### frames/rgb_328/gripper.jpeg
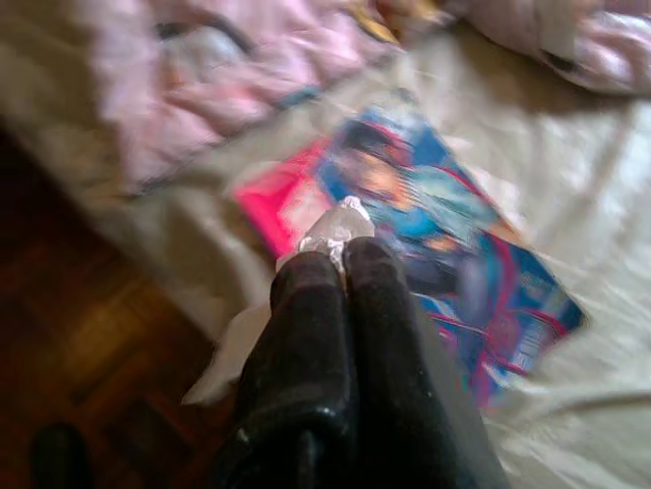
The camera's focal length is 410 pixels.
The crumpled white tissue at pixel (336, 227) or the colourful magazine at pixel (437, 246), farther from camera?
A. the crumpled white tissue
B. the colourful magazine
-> B
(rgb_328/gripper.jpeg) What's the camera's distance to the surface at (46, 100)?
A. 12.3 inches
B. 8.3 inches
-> A
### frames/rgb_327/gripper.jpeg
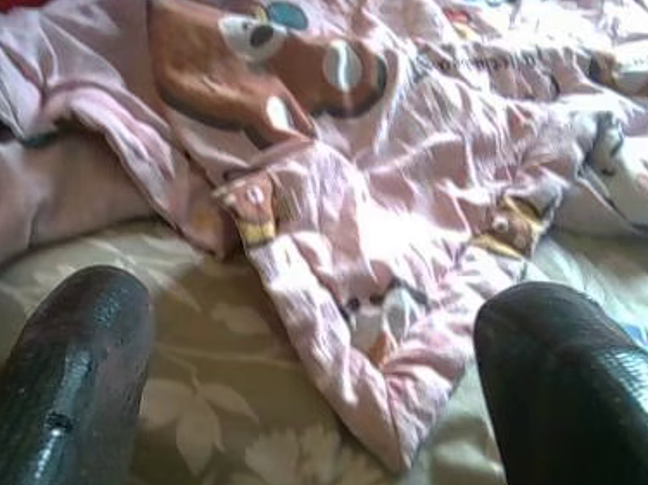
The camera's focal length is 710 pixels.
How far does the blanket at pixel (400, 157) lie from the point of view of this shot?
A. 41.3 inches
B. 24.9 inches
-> B
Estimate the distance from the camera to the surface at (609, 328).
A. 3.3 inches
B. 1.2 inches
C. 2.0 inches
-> A
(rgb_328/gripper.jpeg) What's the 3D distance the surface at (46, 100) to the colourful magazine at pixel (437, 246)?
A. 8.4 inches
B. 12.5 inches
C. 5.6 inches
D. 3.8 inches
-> B
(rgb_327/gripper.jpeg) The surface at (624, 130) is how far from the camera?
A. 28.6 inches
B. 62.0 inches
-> A
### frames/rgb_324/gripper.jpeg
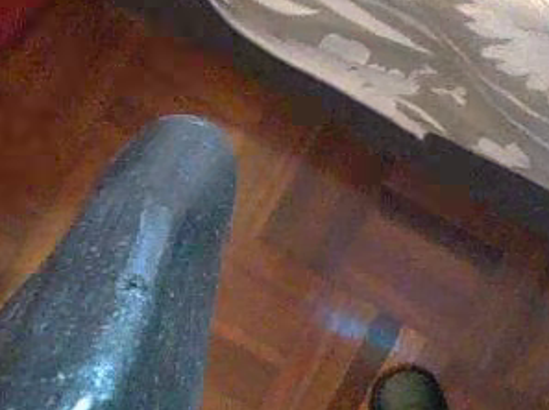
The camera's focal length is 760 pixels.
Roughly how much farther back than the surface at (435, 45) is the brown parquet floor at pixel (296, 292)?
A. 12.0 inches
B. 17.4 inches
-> A
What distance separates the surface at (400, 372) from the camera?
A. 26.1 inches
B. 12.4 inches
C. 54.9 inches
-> A
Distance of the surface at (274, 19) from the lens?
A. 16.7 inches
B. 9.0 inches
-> A
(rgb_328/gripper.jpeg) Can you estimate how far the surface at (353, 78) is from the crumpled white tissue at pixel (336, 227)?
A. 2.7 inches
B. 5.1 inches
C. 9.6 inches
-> C
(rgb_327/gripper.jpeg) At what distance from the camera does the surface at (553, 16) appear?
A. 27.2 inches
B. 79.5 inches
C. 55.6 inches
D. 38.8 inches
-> D
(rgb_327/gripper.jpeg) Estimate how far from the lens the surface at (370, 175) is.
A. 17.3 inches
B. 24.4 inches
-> B
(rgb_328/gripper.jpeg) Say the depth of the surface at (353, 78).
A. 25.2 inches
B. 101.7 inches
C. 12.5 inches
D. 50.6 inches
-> C
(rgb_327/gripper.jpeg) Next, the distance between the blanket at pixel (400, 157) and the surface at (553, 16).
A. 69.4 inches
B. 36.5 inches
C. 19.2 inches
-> C
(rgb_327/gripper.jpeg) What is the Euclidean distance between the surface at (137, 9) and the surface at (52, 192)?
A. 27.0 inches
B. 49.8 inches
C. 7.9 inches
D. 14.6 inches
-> C
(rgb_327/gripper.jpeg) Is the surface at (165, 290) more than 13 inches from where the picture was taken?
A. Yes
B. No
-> A
